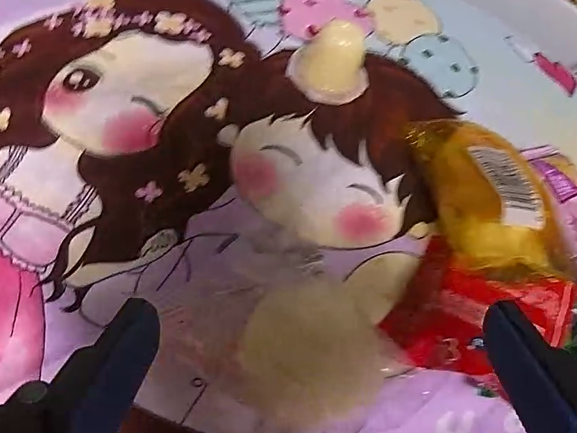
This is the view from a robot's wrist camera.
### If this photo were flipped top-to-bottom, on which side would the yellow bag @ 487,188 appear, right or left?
right

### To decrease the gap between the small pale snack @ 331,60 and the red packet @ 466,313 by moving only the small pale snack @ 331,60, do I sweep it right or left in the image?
right

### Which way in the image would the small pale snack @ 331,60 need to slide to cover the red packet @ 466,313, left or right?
right

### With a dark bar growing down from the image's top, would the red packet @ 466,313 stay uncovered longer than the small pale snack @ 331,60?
yes

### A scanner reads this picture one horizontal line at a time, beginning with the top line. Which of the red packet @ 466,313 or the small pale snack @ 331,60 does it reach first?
the small pale snack

